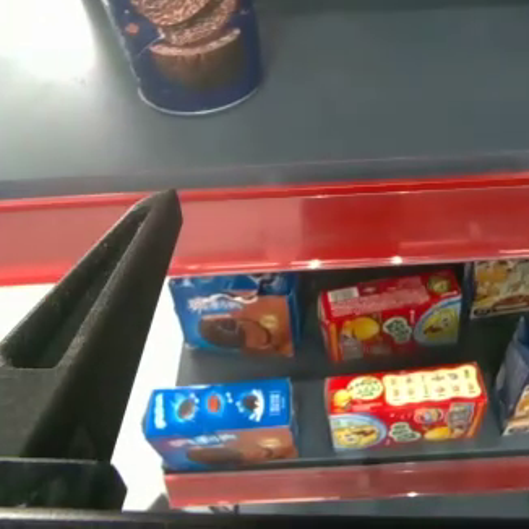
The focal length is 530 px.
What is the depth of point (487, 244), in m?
0.239
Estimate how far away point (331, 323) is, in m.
0.554
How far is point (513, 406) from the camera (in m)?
0.503
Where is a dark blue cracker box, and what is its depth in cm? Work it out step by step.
Location: (216, 425)
Opposite edges: (145, 432), (294, 420)
Size in the image = √((294 - 145)² + (432 - 420)²) = 149 px
Actual size ≈ 13.3 cm
Distance = focal length × actual size / size in the image = 530 × 13.3 / 149 = 47.3 cm
